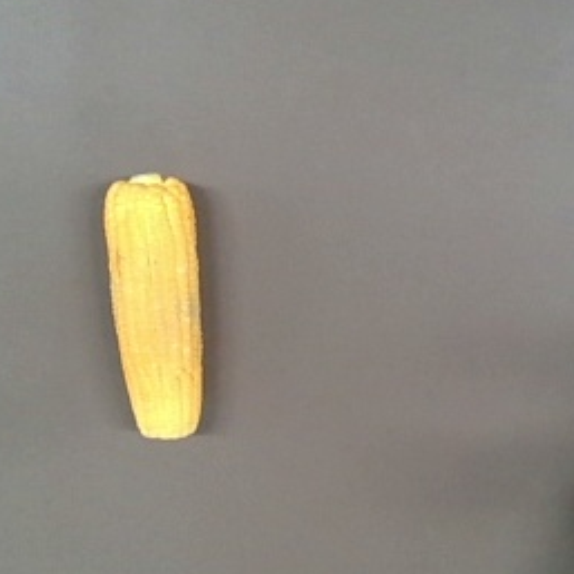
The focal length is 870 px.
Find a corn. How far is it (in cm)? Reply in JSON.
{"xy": [150, 240], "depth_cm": 48.0}
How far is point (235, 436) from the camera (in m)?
0.547
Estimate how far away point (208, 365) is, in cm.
53.8
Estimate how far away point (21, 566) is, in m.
0.555
